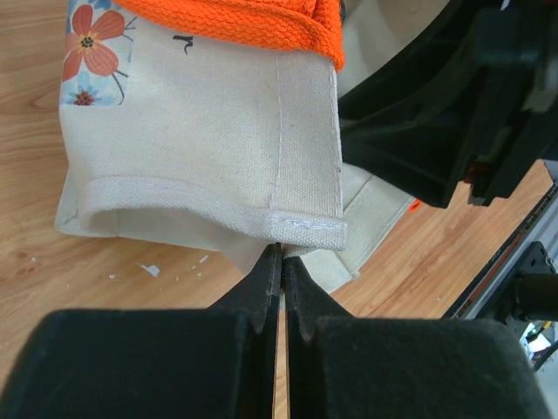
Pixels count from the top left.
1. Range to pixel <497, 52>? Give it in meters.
around 0.102 meters
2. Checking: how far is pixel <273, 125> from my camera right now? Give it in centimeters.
around 13.2 centimeters
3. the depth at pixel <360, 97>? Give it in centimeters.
around 20.1 centimeters
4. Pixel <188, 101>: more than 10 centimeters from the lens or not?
yes
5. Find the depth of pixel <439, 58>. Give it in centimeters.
around 16.3 centimeters
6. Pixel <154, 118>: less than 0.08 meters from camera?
no
